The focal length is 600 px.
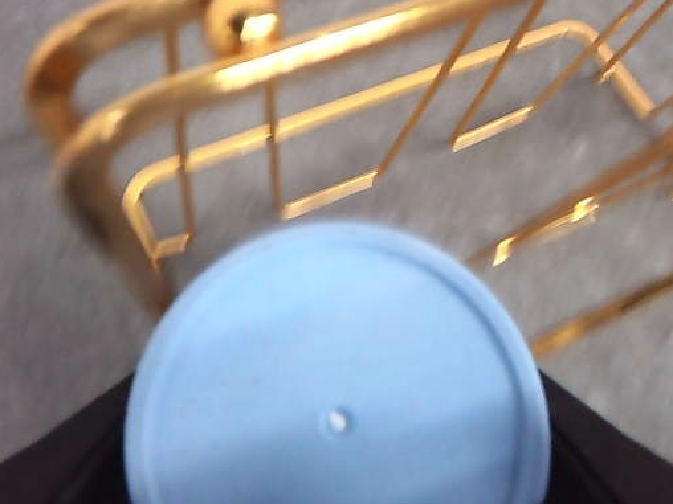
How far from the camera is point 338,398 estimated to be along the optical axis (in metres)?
0.079

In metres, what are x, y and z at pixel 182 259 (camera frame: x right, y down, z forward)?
(-0.061, 0.003, 0.237)

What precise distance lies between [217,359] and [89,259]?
17.5 centimetres

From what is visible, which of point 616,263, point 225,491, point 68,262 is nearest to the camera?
point 225,491

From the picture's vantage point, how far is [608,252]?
0.858 ft

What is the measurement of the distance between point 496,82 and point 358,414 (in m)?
0.237

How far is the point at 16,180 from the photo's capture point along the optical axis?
24.0 centimetres

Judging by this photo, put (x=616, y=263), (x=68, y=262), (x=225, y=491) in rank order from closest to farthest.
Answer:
(x=225, y=491), (x=68, y=262), (x=616, y=263)

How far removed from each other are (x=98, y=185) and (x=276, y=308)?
4.7 centimetres

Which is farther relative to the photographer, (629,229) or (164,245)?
(629,229)

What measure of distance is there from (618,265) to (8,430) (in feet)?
0.808

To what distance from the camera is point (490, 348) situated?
8.2 cm

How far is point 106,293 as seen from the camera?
0.231 m

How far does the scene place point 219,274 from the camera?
3.24 inches

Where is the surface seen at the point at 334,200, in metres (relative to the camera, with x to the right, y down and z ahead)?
(-0.001, -0.022, 0.253)

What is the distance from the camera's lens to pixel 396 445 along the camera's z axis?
78mm

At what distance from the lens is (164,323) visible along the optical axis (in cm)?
8.0

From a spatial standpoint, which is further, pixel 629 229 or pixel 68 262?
pixel 629 229

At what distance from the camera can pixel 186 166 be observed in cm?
24.3

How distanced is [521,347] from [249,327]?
37 mm

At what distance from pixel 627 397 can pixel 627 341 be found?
22 millimetres

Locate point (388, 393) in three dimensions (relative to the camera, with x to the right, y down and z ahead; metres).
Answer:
(0.007, 0.018, 0.079)

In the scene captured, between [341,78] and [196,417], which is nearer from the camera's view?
[196,417]
